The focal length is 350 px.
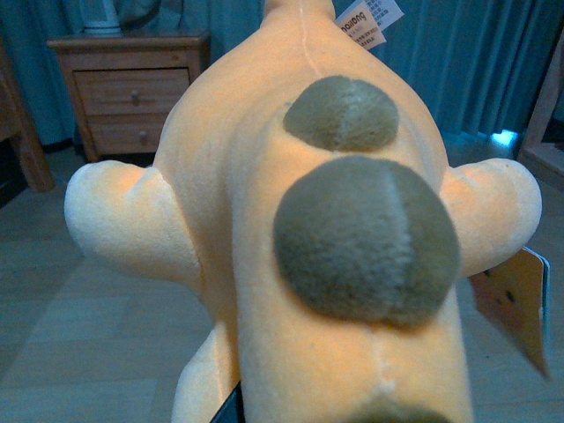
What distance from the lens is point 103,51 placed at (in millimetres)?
1178

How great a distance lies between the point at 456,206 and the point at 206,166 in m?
0.083

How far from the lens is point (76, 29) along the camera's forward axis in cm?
138.5

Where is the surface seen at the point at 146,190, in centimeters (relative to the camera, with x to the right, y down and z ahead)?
(-4.4, -0.8, 11.2)

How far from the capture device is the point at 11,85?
1081 mm

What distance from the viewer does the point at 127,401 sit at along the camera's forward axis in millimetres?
638

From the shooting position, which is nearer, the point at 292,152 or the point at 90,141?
the point at 292,152

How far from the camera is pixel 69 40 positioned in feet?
3.816

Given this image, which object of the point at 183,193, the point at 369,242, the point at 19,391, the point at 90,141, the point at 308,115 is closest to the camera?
the point at 369,242

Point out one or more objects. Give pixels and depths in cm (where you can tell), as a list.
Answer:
- plush toy (308, 228): 4.5 cm
- white label (368, 18)
- orange card tag (516, 304)

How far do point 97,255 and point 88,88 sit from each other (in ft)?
4.506

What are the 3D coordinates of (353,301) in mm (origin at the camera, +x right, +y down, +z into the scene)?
(9, 11, 45)

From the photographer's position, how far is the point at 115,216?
0.113 meters

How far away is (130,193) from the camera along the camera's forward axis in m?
0.115

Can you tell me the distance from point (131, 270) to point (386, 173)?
4.03 inches

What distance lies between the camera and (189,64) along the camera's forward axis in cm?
118.8

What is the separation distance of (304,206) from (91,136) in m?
1.517

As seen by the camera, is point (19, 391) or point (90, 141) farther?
point (90, 141)
